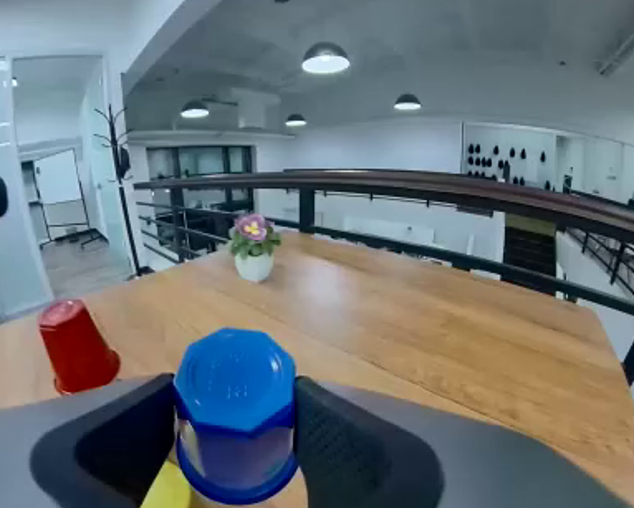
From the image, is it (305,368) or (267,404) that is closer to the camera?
(267,404)

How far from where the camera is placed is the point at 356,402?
72mm

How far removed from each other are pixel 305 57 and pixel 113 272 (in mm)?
3180

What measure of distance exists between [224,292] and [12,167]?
2.396 meters

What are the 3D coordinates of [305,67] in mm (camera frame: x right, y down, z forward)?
(-11, -1983, 2379)

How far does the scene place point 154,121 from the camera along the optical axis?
3.954 m

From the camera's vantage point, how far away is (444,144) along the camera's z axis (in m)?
5.012

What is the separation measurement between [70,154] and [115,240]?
7.505ft

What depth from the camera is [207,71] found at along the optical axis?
13.174 feet

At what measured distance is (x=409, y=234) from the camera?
562.2 centimetres

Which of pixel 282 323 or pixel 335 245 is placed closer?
pixel 282 323

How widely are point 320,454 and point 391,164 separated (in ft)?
20.415

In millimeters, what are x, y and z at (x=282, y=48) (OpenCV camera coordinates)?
(-370, -3521, 3656)

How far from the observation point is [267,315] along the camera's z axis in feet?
1.417

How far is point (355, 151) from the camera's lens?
19.576 ft

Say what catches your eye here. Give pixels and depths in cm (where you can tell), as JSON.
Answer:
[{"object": "red cup", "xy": [78, 345], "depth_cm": 13.7}, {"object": "upside-down blue cup", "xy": [235, 414], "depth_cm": 7.4}, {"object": "dark railing", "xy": [451, 199], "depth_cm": 74.0}, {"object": "small flower pot", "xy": [252, 252], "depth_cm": 50.1}, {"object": "yellow cup", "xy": [164, 500]}]

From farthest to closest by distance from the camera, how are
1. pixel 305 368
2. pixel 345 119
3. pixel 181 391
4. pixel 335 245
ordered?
pixel 345 119 → pixel 335 245 → pixel 305 368 → pixel 181 391

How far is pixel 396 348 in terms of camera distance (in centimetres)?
37.8
